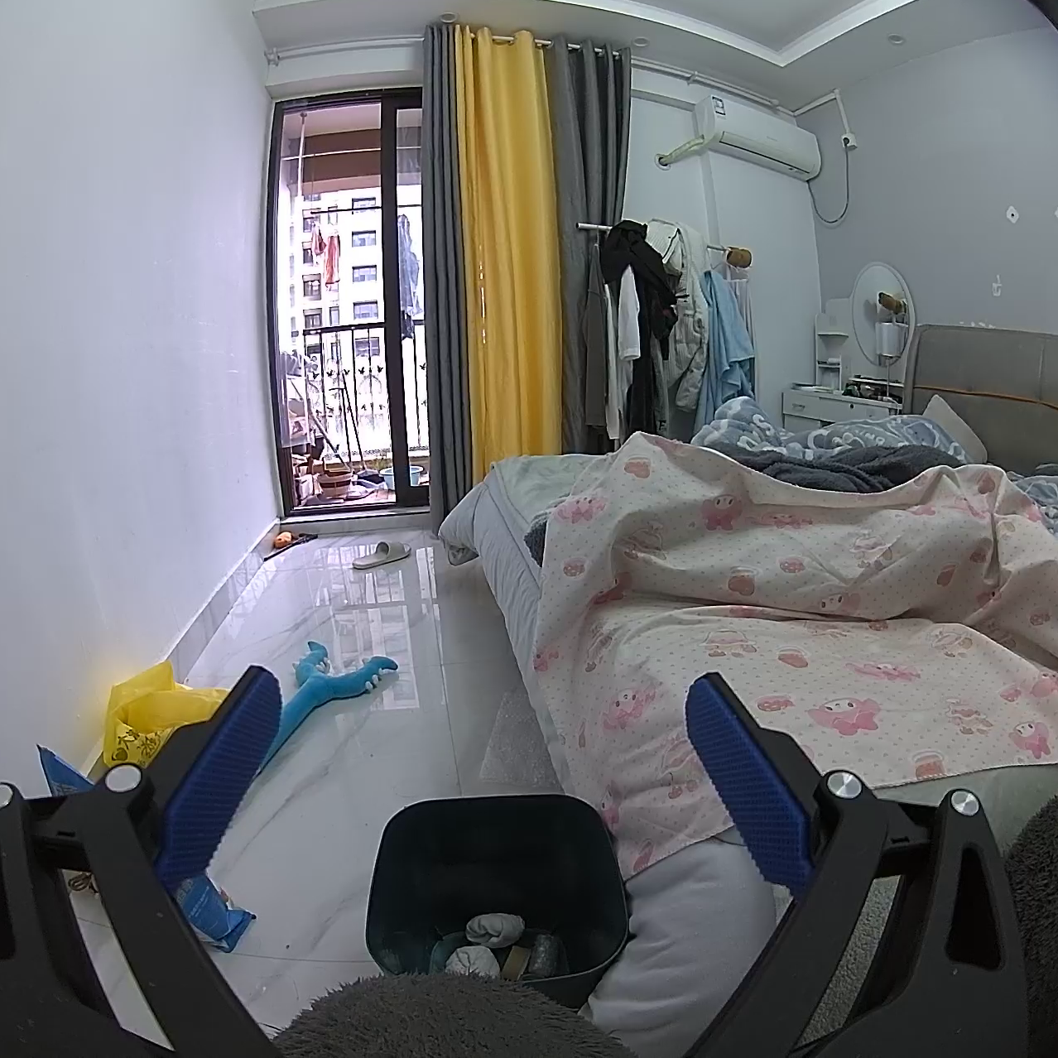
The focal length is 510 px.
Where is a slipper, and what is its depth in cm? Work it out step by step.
Pixel: (390, 551)
Endpoints: (353, 561), (407, 546)
Span in pixels = √((407 - 353)² + (561 - 546)²) = 56 px
Actual span ≈ 22.5 cm
Distance = focal length · actual span / span in pixels = 510 · 22.5 / 56 = 204.9 cm
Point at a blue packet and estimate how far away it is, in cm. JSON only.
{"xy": [205, 906], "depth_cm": 45.9}
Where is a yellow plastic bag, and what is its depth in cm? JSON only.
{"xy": [146, 704], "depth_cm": 76.7}
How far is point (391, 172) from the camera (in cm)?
203.6
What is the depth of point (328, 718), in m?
1.04
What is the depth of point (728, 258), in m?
2.04
